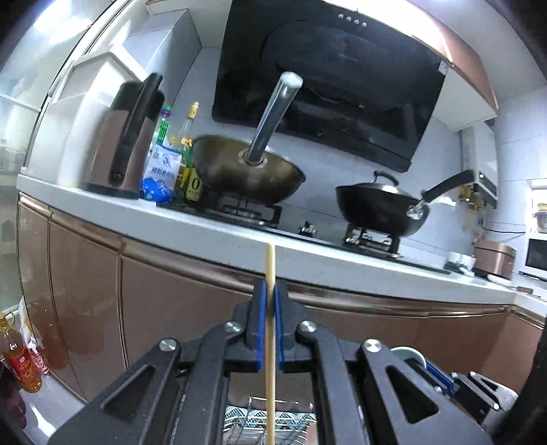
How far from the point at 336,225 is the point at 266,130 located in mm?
628

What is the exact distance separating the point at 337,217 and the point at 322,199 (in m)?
0.102

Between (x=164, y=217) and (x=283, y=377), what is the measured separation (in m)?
0.324

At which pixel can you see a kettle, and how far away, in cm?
(130, 137), 30.0 cm

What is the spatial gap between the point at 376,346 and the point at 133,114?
446 millimetres

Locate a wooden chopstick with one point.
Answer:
[270,342]

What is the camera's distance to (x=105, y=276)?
0.911ft

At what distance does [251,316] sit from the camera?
0.084 metres

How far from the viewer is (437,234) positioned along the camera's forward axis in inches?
34.61

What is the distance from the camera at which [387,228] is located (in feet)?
1.731

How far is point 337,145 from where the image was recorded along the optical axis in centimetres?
79.4

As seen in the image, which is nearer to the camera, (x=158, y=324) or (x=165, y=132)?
(x=158, y=324)

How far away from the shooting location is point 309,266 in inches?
10.79

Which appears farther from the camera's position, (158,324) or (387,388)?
(158,324)

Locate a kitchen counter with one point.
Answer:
[308, 246]

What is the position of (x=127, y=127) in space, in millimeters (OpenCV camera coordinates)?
(-269, -193, 290)

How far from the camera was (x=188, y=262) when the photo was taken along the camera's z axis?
27.7cm

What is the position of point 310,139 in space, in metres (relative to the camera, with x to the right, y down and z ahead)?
(0.165, -0.377, 0.809)

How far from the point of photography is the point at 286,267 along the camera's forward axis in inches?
10.75

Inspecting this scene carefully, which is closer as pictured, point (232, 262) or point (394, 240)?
point (232, 262)
